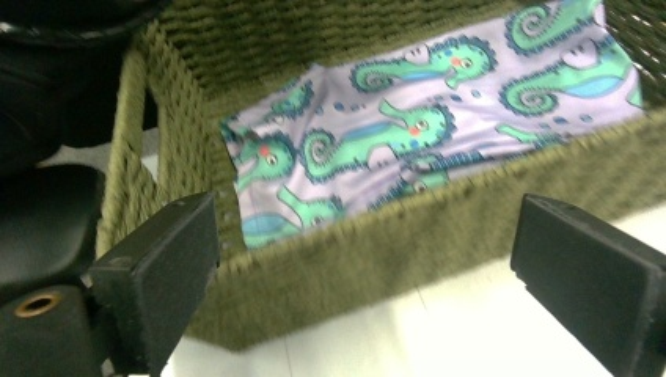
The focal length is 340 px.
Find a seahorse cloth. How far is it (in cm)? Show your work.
Location: (387, 124)
Edges: (237, 172), (621, 47)
Size in pixels = sqrt((621 - 237)^2 + (172 - 47)^2) = 404 px
True size: about 29.7 cm
Depth = focal length * true size / size in pixels = 340 * 29.7 / 404 = 25.0 cm
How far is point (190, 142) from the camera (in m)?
0.274
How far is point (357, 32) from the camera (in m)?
0.345
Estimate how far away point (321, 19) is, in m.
0.324
